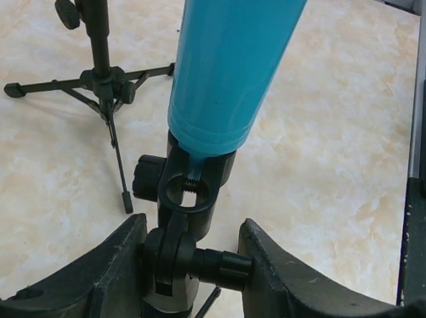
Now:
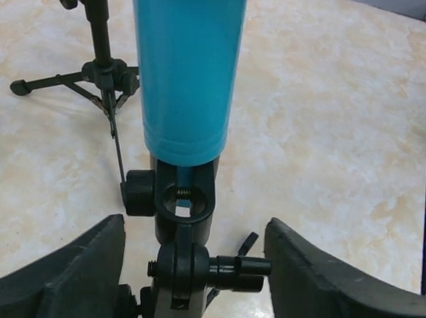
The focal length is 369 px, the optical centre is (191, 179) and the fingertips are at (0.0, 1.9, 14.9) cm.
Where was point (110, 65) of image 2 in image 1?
[108, 75]
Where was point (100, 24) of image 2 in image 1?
[100, 39]
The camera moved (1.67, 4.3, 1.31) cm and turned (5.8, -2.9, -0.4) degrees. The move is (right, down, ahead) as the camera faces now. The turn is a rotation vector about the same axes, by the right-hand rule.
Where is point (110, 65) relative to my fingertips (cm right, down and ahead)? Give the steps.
Same point in image 1: (108, 75)
Lens distortion: small
Without the rotation = (108, 75) rotated by (-5.8, 2.9, 0.4) degrees = (130, 115)
Parallax in y = 115 - 65 = 50 px
Pixels from centre = 115 - 179 = -64 px
Depth = (focal length * move down - pixels from centre * move ahead) / parallax = (369 * 4.3 - (-64) * 1.31) / 50 = (1586.7 - (-83.84)) / 50 = 1670.54 / 50 = 33.4 cm
Right of the camera = (x - centre x) * depth / focal length = (110 - 191) * 33.4 / 369 = -7.3 cm
Down from the camera = (y - centre y) * depth / focal length = (65 - 179) * 33.4 / 369 = -10.3 cm
From the fingertips = (right, down, depth) - fingertips = (-7.3, -10.3, 33.4) - (0.0, 1.9, 14.9) = (-7.3, -12.2, 18.5) cm
Between the fingers? no
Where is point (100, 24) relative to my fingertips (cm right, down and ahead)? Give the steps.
Same point in image 1: (100, 39)
Lens distortion: small
Without the rotation = (100, 39) rotated by (-5.8, 2.9, 0.4) degrees = (123, 81)
Parallax in y = 81 - 24 = 57 px
Pixels from centre = 81 - 179 = -98 px
Depth = (focal length * move down - pixels from centre * move ahead) / parallax = (369 * 4.3 - (-98) * 1.31) / 57 = (1586.7 - (-128.38)) / 57 = 1715.08 / 57 = 30.1 cm
Right of the camera: about -7.5 cm
Down from the camera: about -12.9 cm
From the fingertips = (right, down, depth) - fingertips = (-7.5, -12.9, 30.1) - (0.0, 1.9, 14.9) = (-7.5, -14.8, 15.2) cm
Between the fingers? no
